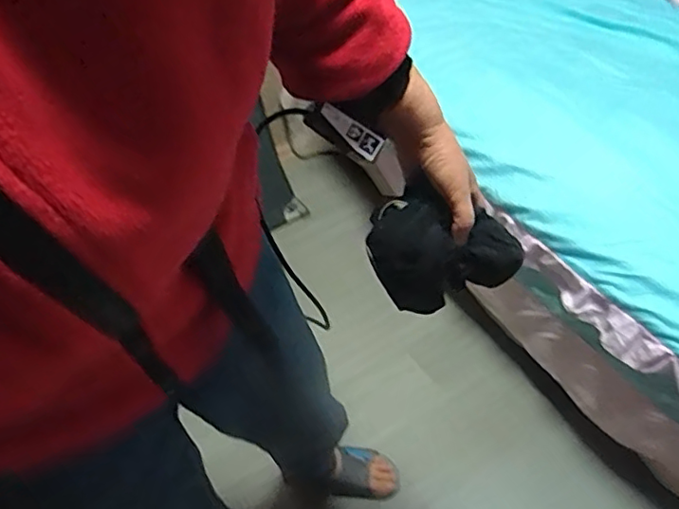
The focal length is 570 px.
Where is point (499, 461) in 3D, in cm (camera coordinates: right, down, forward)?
(36.1, 46.6, 120.5)

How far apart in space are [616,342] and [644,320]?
0.203 ft

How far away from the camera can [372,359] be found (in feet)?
4.50

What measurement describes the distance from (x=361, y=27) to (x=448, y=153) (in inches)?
5.53

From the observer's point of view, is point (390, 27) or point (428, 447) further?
point (428, 447)

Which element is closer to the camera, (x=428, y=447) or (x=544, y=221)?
(x=544, y=221)

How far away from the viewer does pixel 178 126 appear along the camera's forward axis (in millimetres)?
226

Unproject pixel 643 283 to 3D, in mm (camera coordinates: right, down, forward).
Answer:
(471, 46, 829)

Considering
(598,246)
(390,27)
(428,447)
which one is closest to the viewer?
(390,27)

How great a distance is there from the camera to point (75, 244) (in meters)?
0.21

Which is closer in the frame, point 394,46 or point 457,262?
point 394,46

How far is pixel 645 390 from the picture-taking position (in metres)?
0.89

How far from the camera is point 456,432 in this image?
4.144 feet

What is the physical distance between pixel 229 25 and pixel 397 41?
285 mm

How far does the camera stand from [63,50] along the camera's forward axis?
7.92 inches

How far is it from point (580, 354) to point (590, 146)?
1.296 ft

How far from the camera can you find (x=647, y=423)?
914 mm

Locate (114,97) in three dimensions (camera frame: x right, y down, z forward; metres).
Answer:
(-0.074, -0.051, 0.212)

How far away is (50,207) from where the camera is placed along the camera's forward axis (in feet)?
0.67

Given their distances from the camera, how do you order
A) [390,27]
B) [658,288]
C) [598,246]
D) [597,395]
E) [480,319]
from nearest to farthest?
[390,27] → [658,288] → [598,246] → [597,395] → [480,319]

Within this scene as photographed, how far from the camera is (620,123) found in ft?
3.51

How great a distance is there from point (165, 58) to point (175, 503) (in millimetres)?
551

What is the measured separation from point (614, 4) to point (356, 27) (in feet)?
3.79
